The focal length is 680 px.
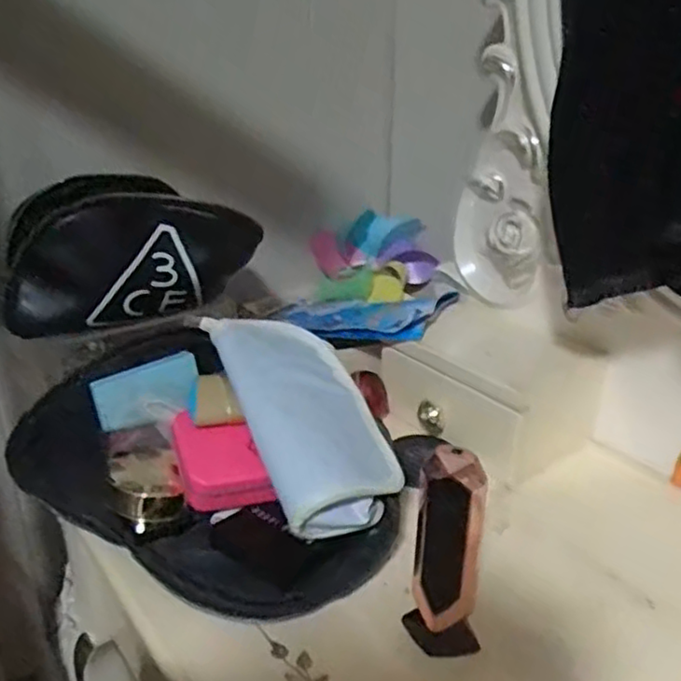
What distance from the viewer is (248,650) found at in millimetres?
446

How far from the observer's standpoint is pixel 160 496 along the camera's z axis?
543 millimetres

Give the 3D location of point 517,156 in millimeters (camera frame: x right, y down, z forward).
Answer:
(170, -178, 659)

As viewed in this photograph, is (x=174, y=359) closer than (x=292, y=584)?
No

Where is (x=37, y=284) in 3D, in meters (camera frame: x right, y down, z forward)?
(-0.247, -0.046, 0.557)

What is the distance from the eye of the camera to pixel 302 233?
827 millimetres

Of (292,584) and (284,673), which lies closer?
(284,673)

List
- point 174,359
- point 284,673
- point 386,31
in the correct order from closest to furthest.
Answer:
1. point 284,673
2. point 174,359
3. point 386,31

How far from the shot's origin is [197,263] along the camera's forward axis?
60.6 cm

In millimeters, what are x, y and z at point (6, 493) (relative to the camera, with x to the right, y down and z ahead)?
(-358, 164, 732)

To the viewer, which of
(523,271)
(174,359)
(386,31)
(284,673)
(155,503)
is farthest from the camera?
(386,31)

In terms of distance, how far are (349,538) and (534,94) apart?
420mm

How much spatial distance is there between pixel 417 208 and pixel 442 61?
18.5 cm

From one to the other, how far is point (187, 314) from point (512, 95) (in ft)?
1.196

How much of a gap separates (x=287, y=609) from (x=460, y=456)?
0.174 metres

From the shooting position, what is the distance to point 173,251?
1.928 feet

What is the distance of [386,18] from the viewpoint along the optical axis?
0.796 meters

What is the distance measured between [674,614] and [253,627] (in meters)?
0.292

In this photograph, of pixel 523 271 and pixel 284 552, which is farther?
pixel 523 271

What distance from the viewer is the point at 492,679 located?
430 millimetres

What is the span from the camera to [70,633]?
73.3cm

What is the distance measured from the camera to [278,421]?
1.701ft

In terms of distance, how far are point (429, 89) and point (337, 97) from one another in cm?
13.1
